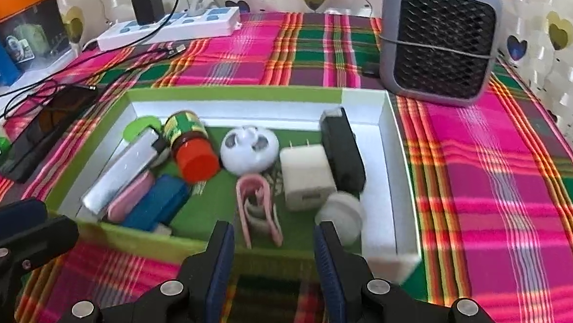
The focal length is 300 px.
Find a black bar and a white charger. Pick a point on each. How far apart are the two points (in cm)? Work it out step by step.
Black bar: at (342, 154), depth ≈ 19.3 cm
White charger: at (306, 178), depth ≈ 18.9 cm
Difference across the image ≈ 2.9 cm
Depth difference = 19.3 - 18.9 = 0.4 cm
Straight-line distance = sqrt(difference across the image^2 + depth difference^2) = sqrt(2.9^2 + 0.4^2) = 2.9 cm
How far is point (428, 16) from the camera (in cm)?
21.5
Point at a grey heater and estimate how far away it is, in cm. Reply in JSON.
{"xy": [440, 36], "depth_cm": 22.0}
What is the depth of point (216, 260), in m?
0.091
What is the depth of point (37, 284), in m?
0.157
